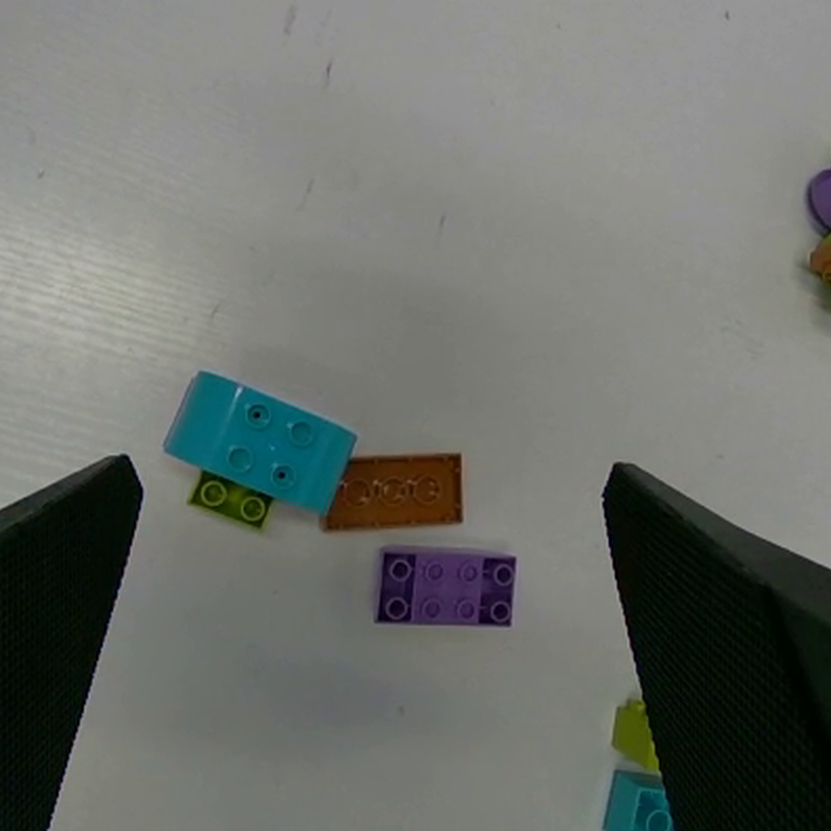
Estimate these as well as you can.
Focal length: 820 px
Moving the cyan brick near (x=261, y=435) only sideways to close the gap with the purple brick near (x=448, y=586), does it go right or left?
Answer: Right.
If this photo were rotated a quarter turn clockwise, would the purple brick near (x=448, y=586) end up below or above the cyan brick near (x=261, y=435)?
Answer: Below.
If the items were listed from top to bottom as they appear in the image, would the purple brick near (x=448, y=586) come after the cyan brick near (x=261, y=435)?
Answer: Yes.
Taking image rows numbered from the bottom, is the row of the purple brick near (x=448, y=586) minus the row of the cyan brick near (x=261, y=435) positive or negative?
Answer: Negative.
